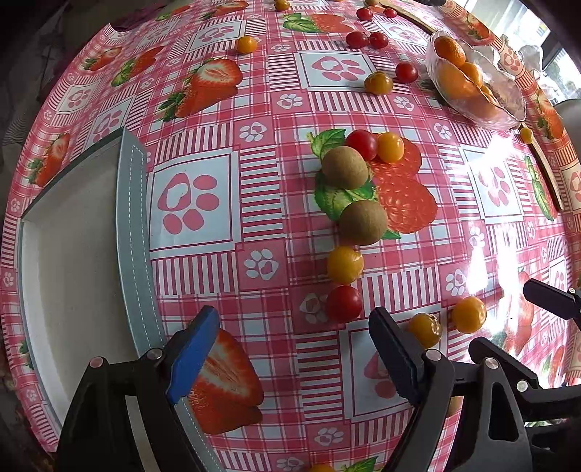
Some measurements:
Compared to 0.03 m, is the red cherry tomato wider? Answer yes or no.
no
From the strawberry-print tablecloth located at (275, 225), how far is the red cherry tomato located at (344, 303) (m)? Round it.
0.06 m
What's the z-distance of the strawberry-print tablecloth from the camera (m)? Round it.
0.13 m
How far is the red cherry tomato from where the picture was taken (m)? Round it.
0.11 m
